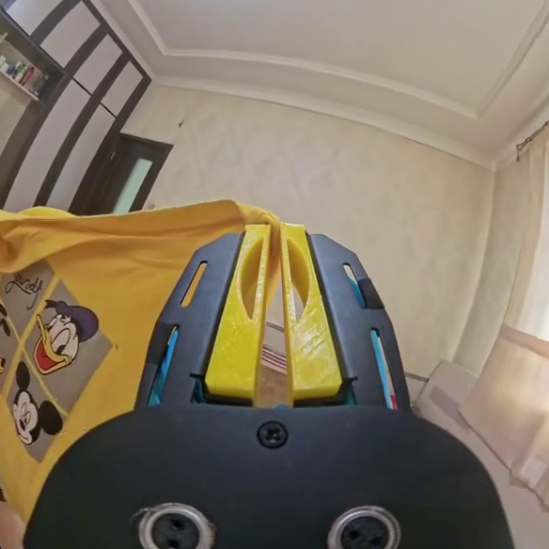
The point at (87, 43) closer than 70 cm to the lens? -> no
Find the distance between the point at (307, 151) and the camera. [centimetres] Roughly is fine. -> Somewhere near 254 cm.
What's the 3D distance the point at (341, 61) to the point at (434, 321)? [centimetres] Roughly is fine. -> They're about 263 cm apart.
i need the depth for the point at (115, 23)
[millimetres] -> Close to 1882 mm.
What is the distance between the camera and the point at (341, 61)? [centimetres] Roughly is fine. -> About 191 cm.
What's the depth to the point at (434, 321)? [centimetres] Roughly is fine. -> Roughly 225 cm from the viewpoint.
